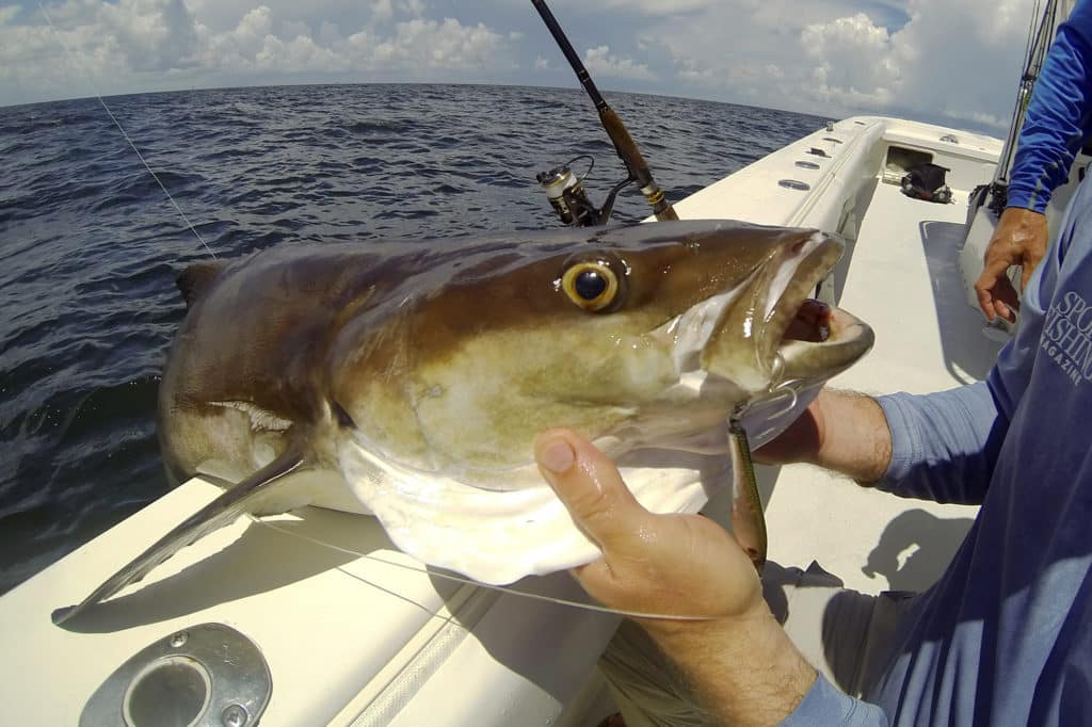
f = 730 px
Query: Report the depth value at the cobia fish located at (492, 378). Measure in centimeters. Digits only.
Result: 38.0
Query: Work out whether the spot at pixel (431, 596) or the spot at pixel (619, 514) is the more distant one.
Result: spot at pixel (431, 596)
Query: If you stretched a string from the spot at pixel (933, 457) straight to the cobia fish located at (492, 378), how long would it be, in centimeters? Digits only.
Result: 38.0
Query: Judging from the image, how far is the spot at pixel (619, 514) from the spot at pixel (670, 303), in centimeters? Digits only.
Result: 10.6
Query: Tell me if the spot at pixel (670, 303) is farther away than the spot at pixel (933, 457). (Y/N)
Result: N
